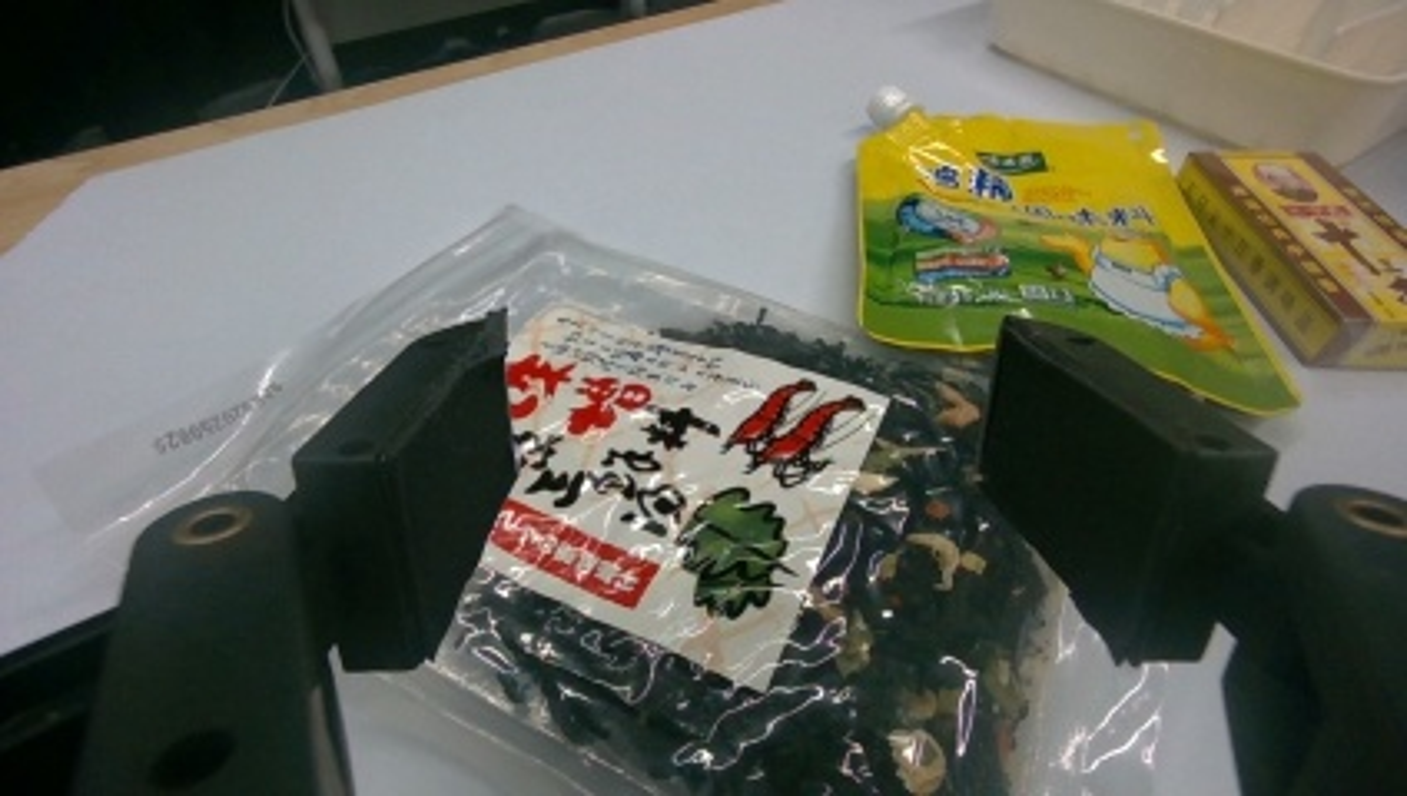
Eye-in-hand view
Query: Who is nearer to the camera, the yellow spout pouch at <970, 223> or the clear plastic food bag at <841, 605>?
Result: clear plastic food bag
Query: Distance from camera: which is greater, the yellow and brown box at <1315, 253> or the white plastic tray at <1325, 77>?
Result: white plastic tray
